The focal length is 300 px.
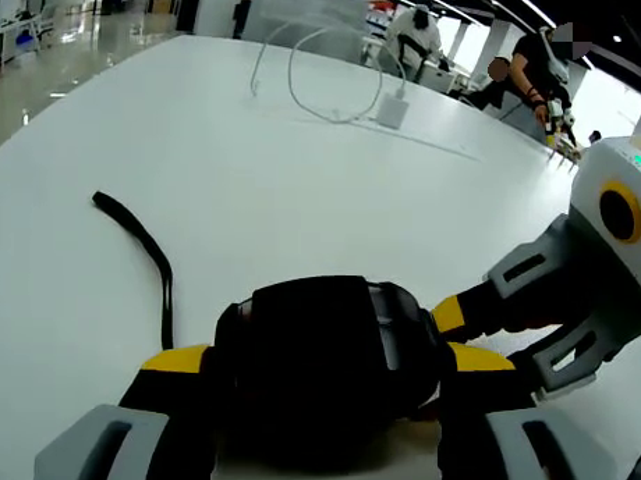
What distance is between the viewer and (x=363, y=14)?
93.0 cm

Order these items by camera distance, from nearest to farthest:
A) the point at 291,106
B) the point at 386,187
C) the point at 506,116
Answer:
the point at 386,187 → the point at 291,106 → the point at 506,116

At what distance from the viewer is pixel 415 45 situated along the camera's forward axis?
2.062 m

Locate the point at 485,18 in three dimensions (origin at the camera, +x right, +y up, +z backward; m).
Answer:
(3.624, 4.847, -4.370)

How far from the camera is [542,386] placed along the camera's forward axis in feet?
0.323

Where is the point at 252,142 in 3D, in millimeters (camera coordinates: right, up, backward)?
(-79, 110, -319)

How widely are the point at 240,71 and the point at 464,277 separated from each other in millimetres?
555

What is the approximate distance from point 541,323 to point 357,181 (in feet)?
0.771

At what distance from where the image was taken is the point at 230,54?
2.018 ft

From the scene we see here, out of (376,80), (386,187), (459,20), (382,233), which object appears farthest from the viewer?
(459,20)

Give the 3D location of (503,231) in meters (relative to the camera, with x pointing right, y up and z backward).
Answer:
(0.240, 0.006, -0.334)

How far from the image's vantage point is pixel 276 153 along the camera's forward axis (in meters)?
0.313

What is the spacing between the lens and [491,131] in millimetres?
820

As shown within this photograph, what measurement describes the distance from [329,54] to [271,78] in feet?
2.053

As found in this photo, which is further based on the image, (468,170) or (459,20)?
(459,20)

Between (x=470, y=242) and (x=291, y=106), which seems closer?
(x=470, y=242)

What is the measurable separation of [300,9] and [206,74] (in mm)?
690

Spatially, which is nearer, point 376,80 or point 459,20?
point 376,80

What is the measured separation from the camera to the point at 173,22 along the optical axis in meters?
3.844

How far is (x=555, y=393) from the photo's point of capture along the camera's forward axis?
3.68 inches

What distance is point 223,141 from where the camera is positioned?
0.306 m

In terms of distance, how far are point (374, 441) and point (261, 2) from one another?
3.963ft

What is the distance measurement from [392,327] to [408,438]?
10.4 centimetres
